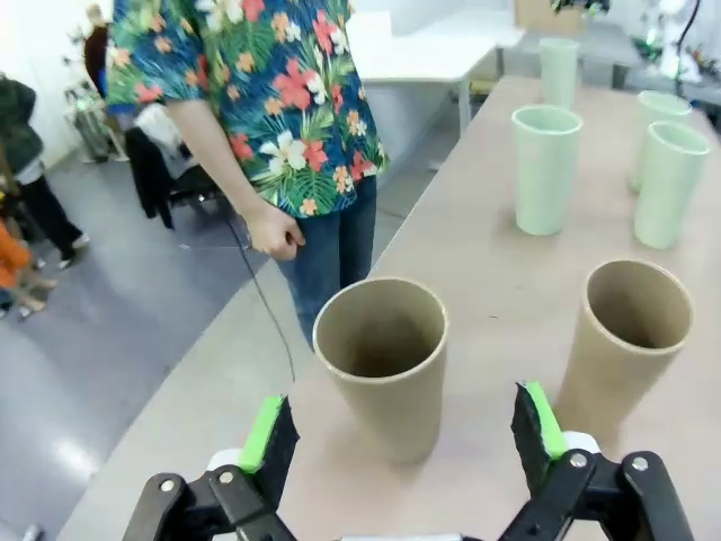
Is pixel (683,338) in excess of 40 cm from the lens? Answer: no
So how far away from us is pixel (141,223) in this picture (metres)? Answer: About 2.681 m.
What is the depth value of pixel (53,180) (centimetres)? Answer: Roughly 428.1 cm.
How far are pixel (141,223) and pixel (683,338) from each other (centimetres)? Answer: It's about 311.6 cm.
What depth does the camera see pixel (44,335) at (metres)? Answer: Depth: 1.980 m.
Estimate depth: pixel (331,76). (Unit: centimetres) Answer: The depth is 66.4 cm.
